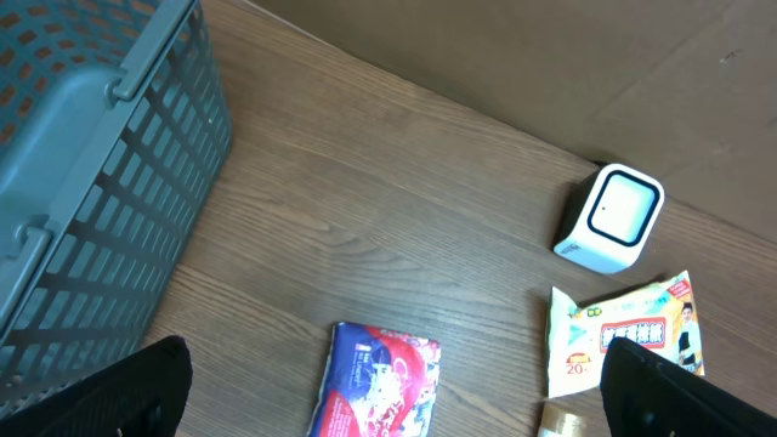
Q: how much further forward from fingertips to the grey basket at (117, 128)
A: 17.9 cm
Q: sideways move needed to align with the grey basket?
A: left by 17.4 cm
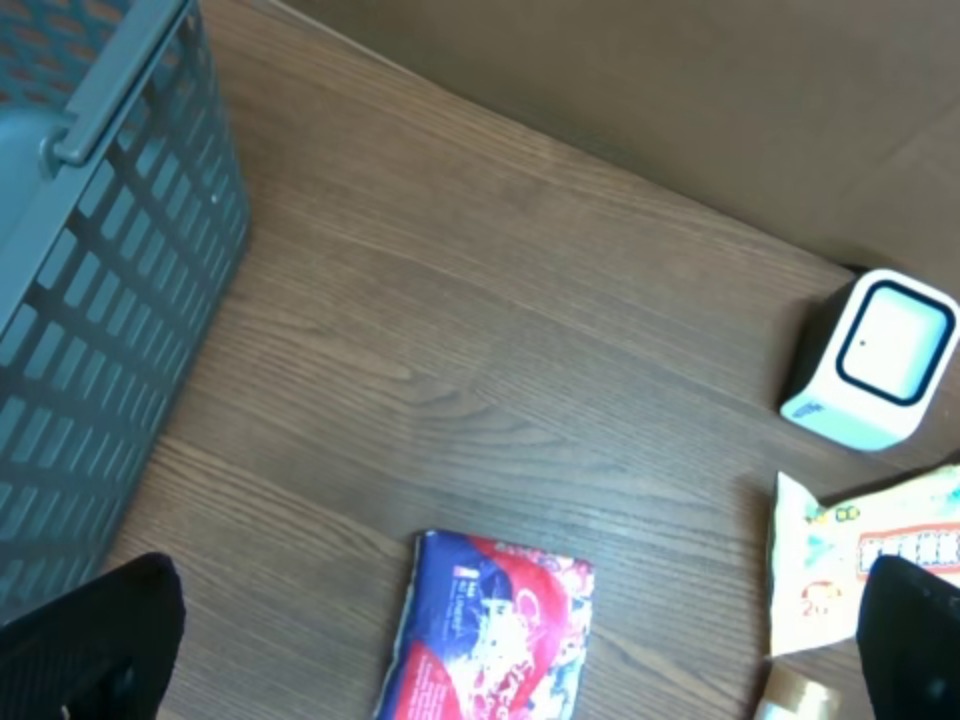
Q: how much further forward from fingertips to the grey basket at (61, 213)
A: 17.8 cm
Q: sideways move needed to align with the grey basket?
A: left by 17.4 cm
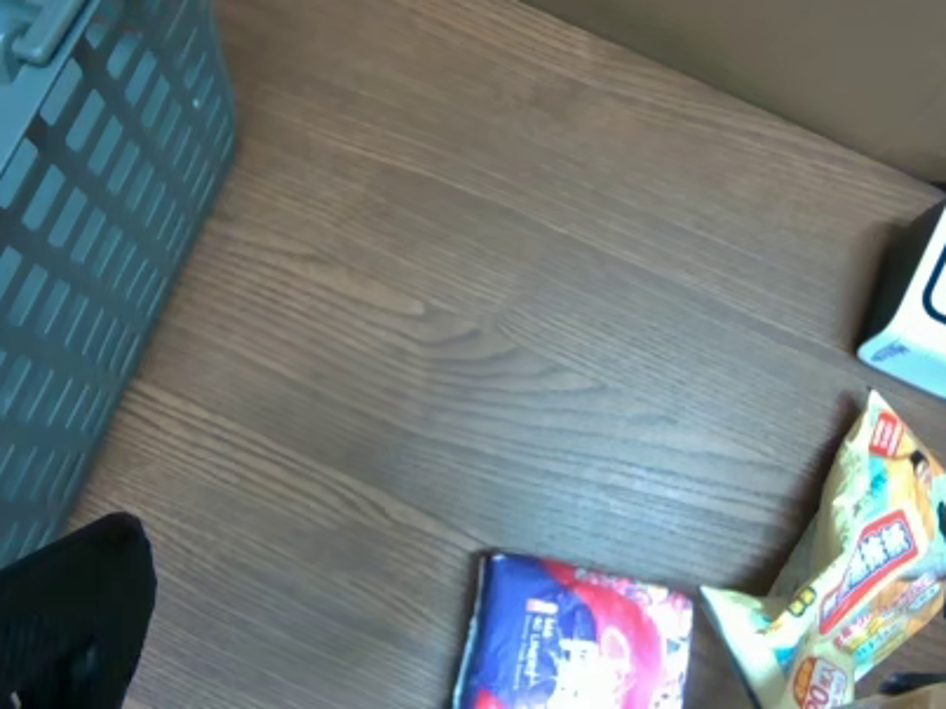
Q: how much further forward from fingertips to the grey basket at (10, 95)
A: 18.5 cm
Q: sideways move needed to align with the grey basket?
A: left by 17.6 cm
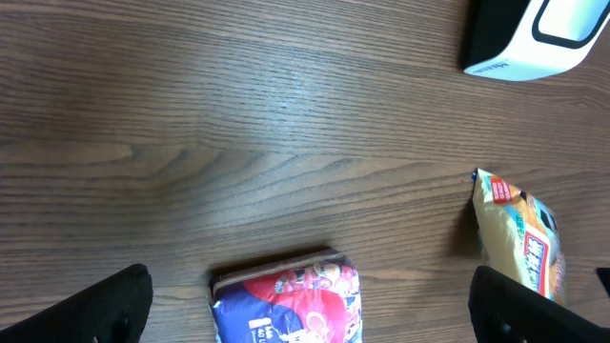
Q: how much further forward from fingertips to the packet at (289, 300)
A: 10.2 cm
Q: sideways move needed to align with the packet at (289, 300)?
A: left by 1.2 cm
